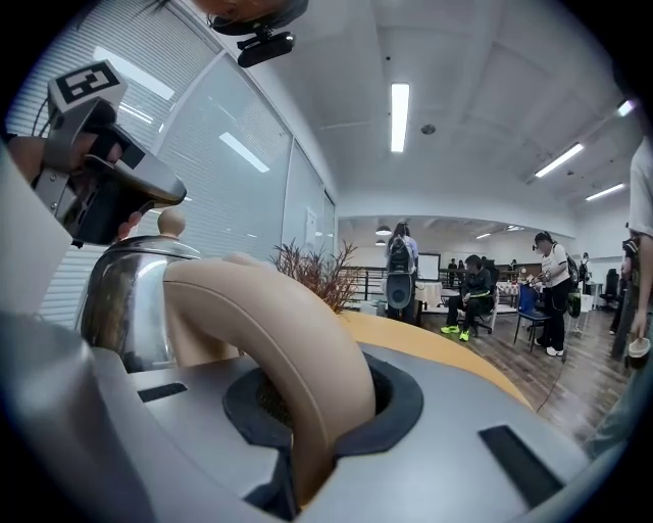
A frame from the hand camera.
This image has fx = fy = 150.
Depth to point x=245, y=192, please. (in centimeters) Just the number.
92.7
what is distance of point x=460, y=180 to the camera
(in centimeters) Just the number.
268.2
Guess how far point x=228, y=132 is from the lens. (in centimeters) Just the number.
68.8
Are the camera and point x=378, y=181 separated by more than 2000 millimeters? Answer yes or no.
yes
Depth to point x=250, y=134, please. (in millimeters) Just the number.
862
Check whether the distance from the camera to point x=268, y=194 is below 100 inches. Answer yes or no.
yes
